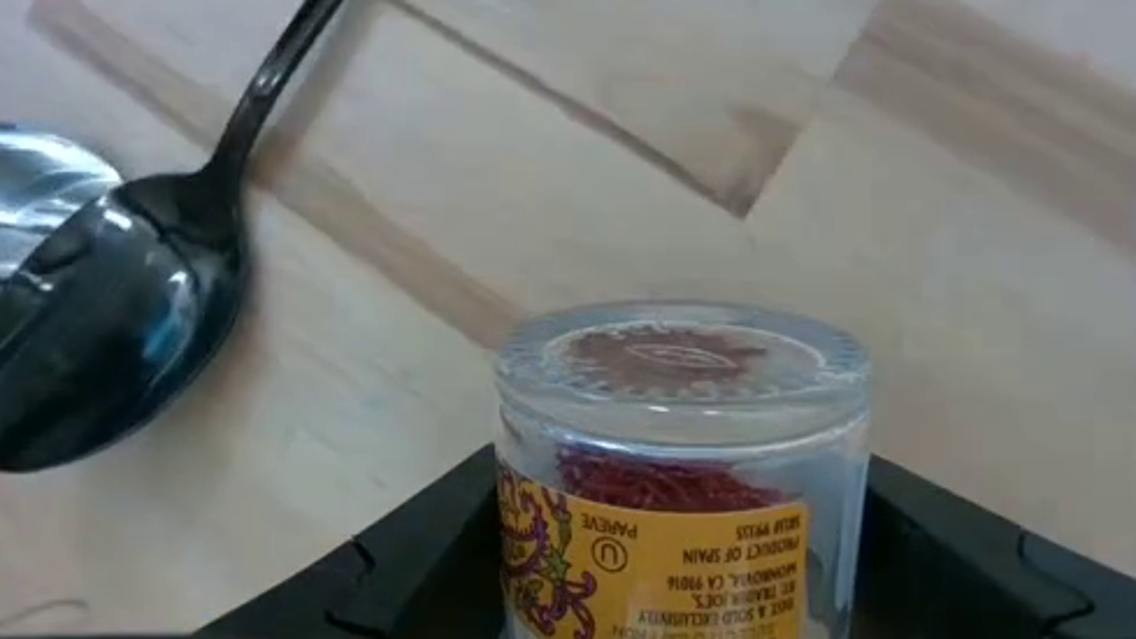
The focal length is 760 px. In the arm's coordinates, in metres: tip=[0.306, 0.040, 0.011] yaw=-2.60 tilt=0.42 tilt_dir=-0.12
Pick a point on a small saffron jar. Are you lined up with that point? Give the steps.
Small saffron jar: pixel (679, 519)
Spot straight below the gripper: (680, 482)
Error right in the image ≈ 0.009 m
Error up in the image ≈ 0.007 m, ignoring height (the point only appears below the landing spot because of the viewpoint)
Image right, in the arm's axes = (cos(yaw), sin(yaw)) = (cos(-2.60), sin(-2.60)) = (-0.857, -0.516)
Image up, in the arm's axes = (-sin(yaw), cos(yaw)) = (0.516, -0.857)
Move = error right · image right + error up · image up = 0.009 · (-0.857, -0.516) + 0.007 · (0.516, -0.857) = (-0.004, -0.011) m
Goal = tip + move = (0.306, 0.040) + (-0.004, -0.011) = (0.302, 0.029) m
Length of the move = √((-0.004)² + (-0.011)²) = 0.012 m
Lined up (within 0.02 m)? 0.012 < 0.02, so yes
